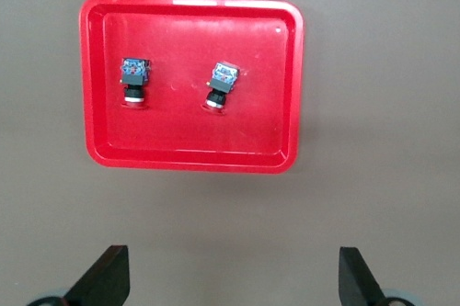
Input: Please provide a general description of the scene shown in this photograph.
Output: A shiny red tray with rounded corners lies on a plain grey surface, and it holds two small devices, each with a blue part and a black cylindrical part. Two dark gripper fingers are visible at the bottom left and bottom right of the view.
Input: Measure how far the tray at 189,156 is from the gripper's fingertips. A rough figure will do.
Output: 43 centimetres
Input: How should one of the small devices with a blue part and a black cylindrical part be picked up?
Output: It should be grasped gently by the sides of its body, without squeezing hard or pressing on the blue part.
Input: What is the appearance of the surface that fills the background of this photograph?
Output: The background is a plain, smooth-looking grey surface.
